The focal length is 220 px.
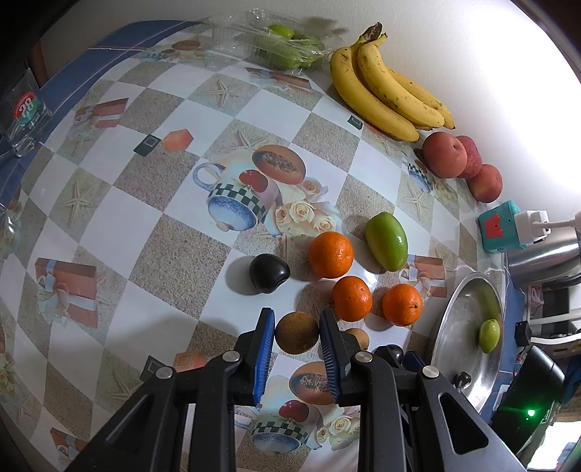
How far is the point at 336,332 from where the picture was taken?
3.80 inches

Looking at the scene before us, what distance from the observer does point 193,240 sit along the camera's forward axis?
160 millimetres

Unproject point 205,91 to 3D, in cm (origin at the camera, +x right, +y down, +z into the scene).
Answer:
(-10.0, -18.5, 18.7)

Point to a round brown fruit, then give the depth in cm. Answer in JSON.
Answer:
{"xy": [297, 333], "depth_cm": 11.8}

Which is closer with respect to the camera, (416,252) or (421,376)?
(421,376)

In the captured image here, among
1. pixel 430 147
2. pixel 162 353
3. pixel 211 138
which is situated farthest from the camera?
pixel 430 147

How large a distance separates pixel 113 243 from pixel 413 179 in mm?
337

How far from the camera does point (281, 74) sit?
0.230m

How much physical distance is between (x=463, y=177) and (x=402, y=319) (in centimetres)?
31.7

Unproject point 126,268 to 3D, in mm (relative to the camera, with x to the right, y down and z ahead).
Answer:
(-131, 10, 138)

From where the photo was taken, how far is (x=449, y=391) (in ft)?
0.173

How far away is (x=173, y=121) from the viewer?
171mm

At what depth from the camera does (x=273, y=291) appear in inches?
6.26

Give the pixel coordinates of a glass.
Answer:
[25, 116]

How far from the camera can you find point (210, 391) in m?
0.058

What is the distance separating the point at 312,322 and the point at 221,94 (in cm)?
24.7

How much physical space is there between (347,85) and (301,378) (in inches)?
13.00

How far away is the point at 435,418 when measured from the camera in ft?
0.140

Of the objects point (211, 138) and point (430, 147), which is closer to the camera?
point (211, 138)
